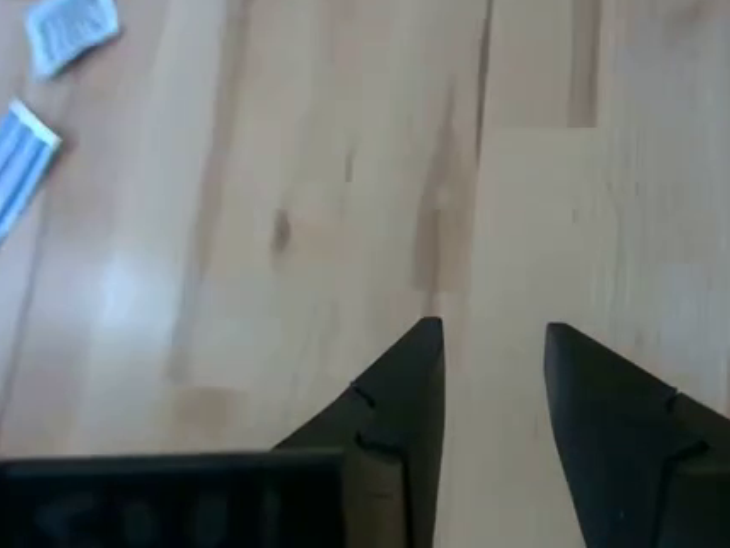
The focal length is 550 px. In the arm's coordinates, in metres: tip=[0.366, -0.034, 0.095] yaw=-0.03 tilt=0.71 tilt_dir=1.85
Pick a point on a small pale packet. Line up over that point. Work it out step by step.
Small pale packet: pixel (72, 22)
Where the gripper would land: (545, 381)
Gap right in the picture: about -0.245 m
Gap up in the picture: about 0.199 m
Picture right, in the arm's axes = (cos(yaw), sin(yaw)) = (cos(-0.03), sin(-0.03)) = (1.000, -0.030)
Picture up, in the arm's axes = (-sin(yaw), cos(yaw)) = (0.030, 1.000)
Move = gap right * picture right + gap up * picture up = -0.245 * (1.000, -0.030) + 0.199 * (0.030, 1.000) = (-0.239, 0.206) m
Goal = tip + move = (0.366, -0.034) + (-0.239, 0.206) = (0.127, 0.172) m
Length of the move = sqrt((-0.239)^2 + 0.206^2) = 0.316 m
Lined up before the move (within 0.02 m)? 0.316 >= 0.02, so no
